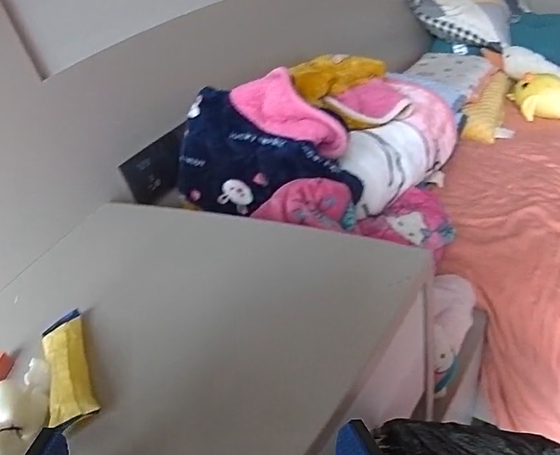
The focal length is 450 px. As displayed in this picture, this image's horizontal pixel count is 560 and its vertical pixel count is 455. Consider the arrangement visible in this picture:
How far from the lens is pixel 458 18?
4.785 ft

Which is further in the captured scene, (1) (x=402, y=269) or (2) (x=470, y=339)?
(2) (x=470, y=339)

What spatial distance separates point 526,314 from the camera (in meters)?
0.65

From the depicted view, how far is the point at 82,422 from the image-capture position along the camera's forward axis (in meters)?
0.29

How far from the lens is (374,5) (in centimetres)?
129.5

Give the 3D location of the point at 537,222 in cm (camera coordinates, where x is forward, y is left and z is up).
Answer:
(77.5, -50.9, 3.6)

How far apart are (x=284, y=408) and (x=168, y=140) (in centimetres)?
56.0

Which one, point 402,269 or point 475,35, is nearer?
point 402,269

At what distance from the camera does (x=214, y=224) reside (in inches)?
19.33

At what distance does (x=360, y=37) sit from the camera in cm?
122.3

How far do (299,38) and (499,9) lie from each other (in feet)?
3.50

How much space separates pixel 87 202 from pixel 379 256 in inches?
17.78

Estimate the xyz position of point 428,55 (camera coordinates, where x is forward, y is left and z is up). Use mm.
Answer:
(1523, -566, 659)

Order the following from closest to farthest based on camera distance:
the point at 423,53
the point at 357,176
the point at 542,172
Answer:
the point at 357,176 → the point at 542,172 → the point at 423,53

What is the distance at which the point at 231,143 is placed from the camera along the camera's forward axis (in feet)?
2.08

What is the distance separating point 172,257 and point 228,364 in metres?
0.18

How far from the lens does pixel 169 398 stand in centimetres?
29.7

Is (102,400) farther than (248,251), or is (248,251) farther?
(248,251)

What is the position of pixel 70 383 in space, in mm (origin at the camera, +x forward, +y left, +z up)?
(302, 162, -118)

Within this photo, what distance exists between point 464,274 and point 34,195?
68.2 cm

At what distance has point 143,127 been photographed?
2.264 ft

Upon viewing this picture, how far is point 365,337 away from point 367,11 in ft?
4.06

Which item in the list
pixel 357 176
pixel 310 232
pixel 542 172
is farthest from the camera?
pixel 542 172
